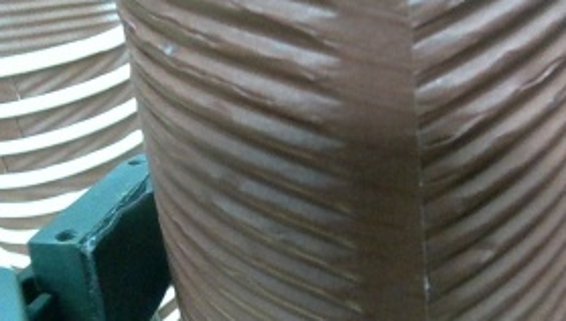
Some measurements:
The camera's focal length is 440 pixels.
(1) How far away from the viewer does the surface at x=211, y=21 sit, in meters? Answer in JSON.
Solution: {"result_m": 0.049}
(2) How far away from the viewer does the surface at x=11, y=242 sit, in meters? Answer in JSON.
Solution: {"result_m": 0.192}
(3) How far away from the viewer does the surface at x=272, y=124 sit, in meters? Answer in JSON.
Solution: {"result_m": 0.049}
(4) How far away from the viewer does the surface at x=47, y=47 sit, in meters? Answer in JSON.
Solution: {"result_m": 0.157}
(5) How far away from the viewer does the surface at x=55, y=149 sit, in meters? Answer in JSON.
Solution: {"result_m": 0.172}
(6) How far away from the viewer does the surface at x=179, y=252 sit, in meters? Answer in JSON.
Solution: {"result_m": 0.068}
